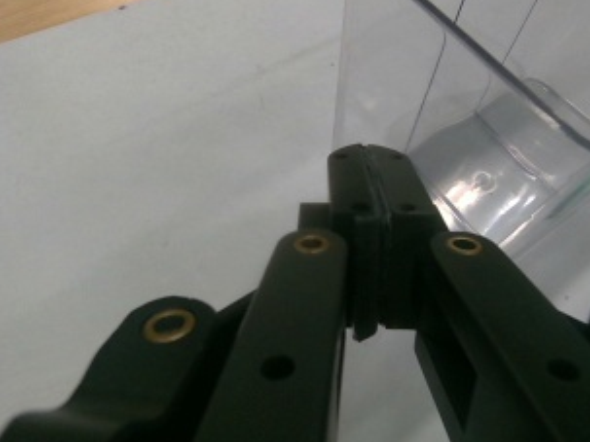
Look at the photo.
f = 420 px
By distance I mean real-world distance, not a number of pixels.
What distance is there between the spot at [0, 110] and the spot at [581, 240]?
It's about 24 cm.

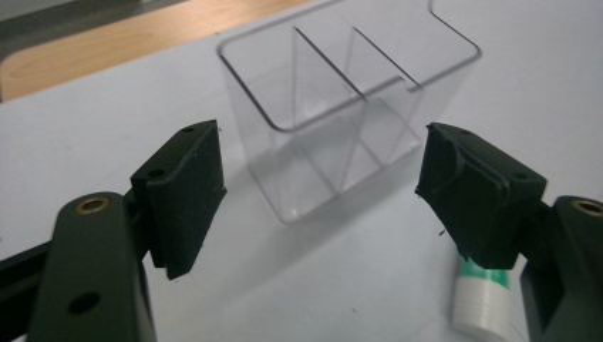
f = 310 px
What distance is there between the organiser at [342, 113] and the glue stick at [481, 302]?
It's about 12 cm.

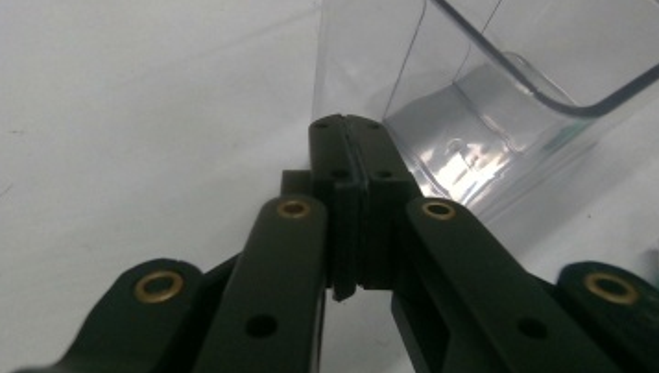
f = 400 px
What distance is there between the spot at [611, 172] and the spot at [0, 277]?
It's about 24 cm.

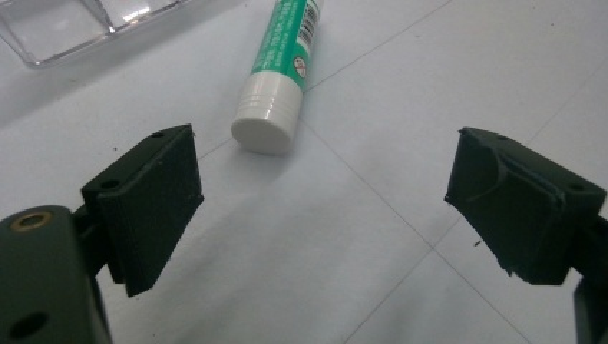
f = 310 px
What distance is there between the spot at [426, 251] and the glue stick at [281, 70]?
It's about 9 cm.

